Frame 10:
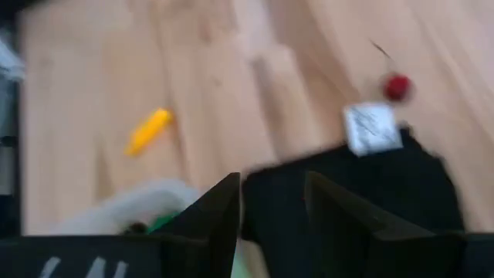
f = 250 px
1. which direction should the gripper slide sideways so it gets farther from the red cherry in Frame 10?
left
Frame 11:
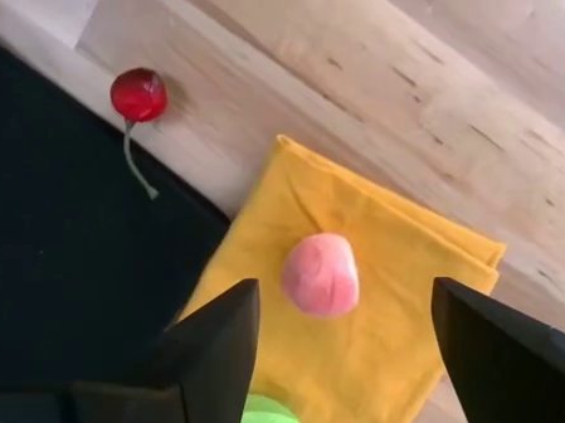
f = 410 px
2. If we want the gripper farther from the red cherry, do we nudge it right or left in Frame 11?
right
